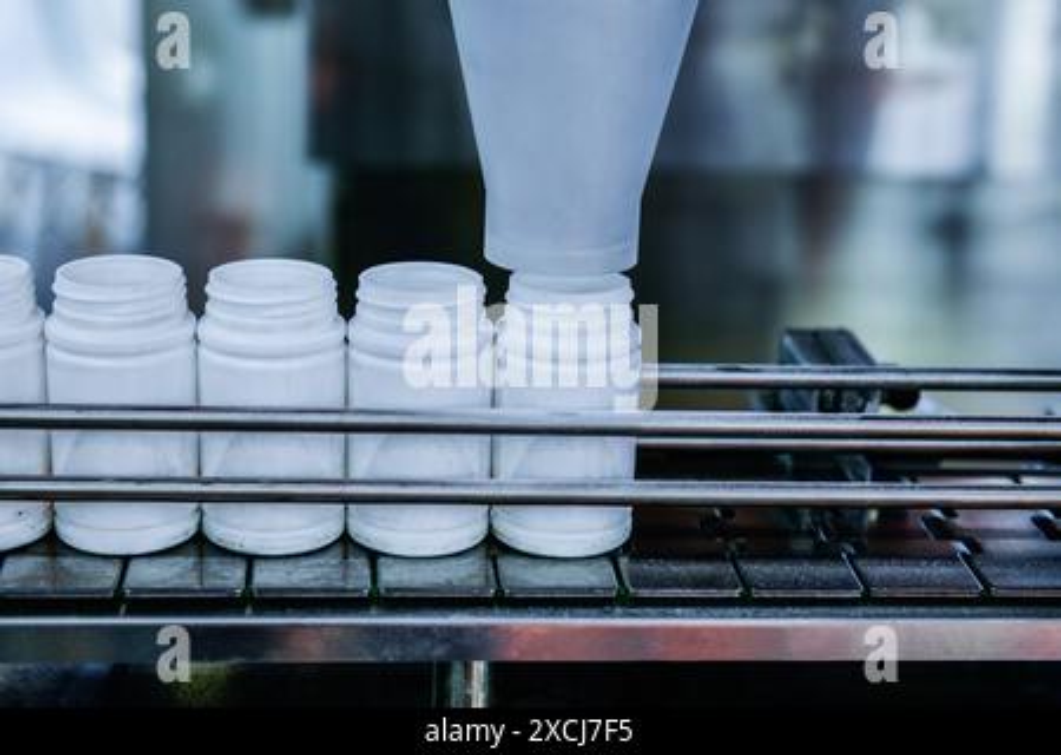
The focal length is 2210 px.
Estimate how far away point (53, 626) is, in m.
0.689
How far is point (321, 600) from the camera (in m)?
0.705
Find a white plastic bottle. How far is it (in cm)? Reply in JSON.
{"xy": [126, 369], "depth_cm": 70.9}
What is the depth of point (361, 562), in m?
0.728
